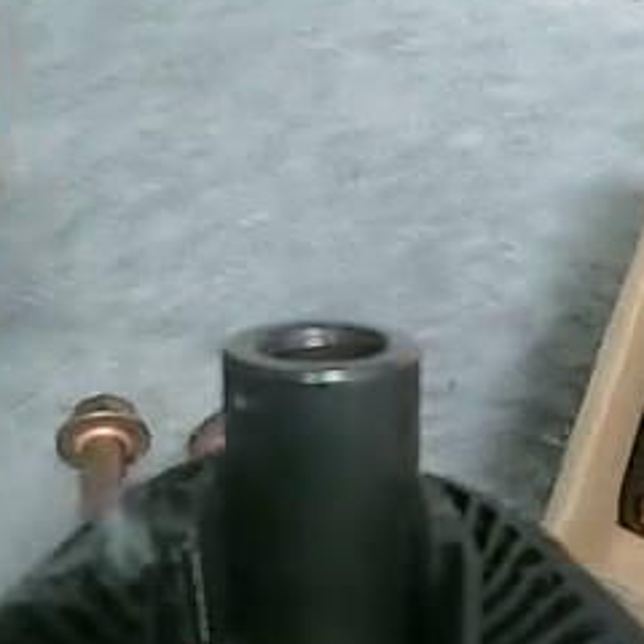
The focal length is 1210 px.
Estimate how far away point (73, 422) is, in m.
0.267
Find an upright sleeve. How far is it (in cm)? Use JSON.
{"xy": [315, 478], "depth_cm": 10.8}
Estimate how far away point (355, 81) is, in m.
0.412
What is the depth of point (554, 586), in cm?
10.7
